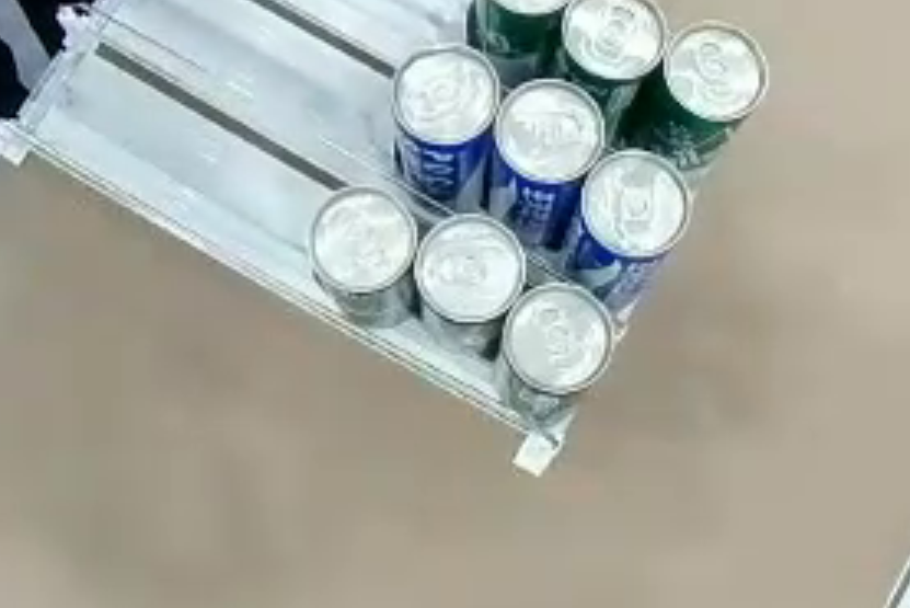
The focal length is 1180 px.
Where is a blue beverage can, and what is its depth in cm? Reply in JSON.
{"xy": [546, 136], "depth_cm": 54.9}
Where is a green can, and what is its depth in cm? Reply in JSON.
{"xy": [707, 87], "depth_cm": 56.1}
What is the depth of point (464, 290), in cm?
54.7
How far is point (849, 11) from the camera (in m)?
0.734
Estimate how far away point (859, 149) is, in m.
0.717
